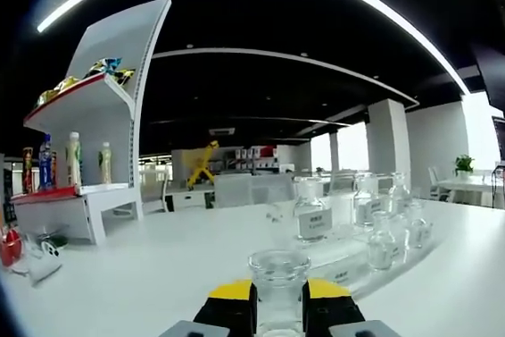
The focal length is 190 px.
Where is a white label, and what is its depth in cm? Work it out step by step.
Pixel: (315, 223)
Edge pixels: (313, 211), (318, 235)
Span in pixels = sqrt((318 - 313)^2 + (235 - 211)^2) = 25 px
Actual span: about 3.3 cm
Depth = focal length * actual span / span in pixels = 190 * 3.3 / 25 = 25.1 cm
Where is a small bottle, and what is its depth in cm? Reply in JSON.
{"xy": [367, 201], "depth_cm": 28.0}
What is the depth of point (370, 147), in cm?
433.1
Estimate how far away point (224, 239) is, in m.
0.465
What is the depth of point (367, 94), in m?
3.663
